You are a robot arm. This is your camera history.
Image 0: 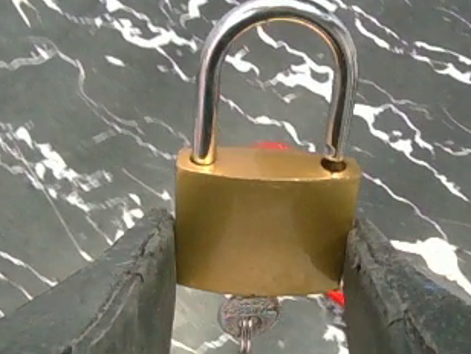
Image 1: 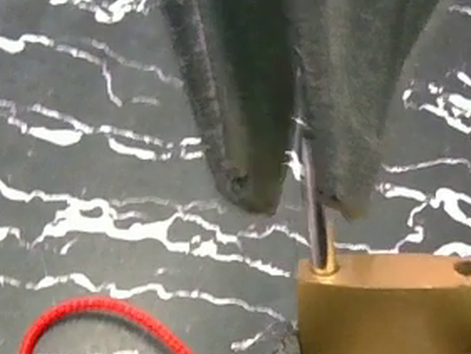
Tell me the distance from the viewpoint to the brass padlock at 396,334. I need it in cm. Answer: Maybe 12.8 cm.
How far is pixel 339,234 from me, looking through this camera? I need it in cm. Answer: Roughly 43.8 cm.
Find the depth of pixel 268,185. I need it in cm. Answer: The camera is 12.8 cm from pixel 268,185.
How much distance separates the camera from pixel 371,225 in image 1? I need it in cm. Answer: The camera is 44.4 cm from pixel 371,225 in image 1.
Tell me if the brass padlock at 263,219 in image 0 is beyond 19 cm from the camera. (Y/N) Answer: N
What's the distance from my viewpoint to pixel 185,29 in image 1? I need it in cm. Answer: The depth is 11.7 cm.
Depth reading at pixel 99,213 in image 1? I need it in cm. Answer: It's roughly 42.9 cm from the lens.
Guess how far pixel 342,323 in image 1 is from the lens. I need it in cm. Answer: Looks like 13.0 cm.
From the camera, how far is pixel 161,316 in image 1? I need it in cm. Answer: 39.8 cm, roughly.
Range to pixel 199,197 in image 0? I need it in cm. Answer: About 13.4 cm.
